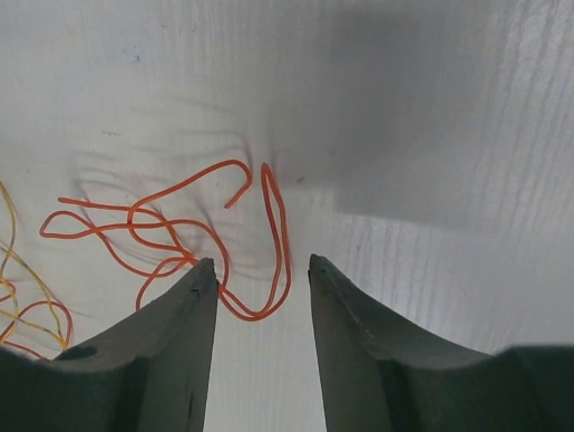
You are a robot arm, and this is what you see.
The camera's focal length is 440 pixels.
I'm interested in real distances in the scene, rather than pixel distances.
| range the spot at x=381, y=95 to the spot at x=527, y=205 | 66 millimetres |
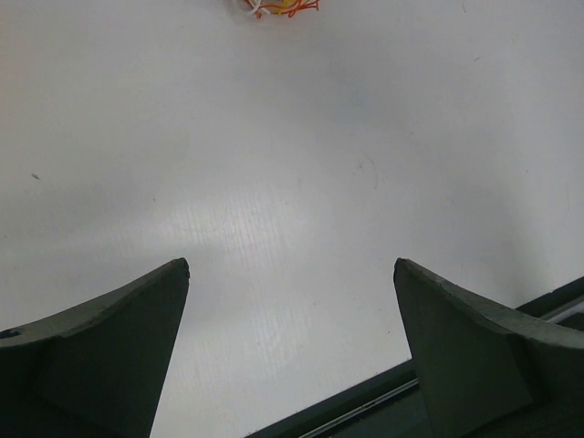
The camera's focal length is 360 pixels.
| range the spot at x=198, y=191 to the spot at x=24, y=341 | 267 millimetres |
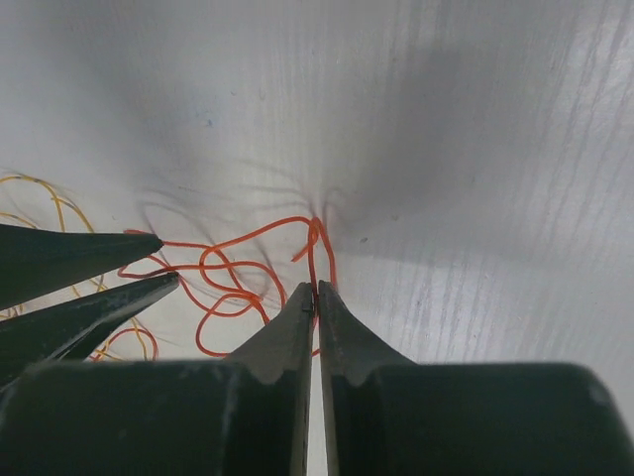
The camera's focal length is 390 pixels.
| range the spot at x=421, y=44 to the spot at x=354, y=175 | 51 millimetres |
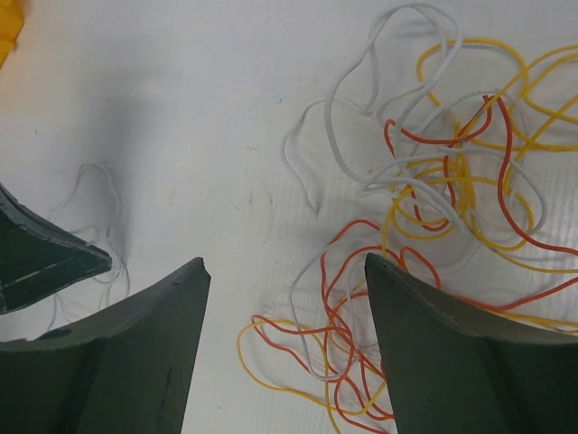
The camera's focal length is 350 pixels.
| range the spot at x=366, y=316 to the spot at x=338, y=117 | 119 millimetres |
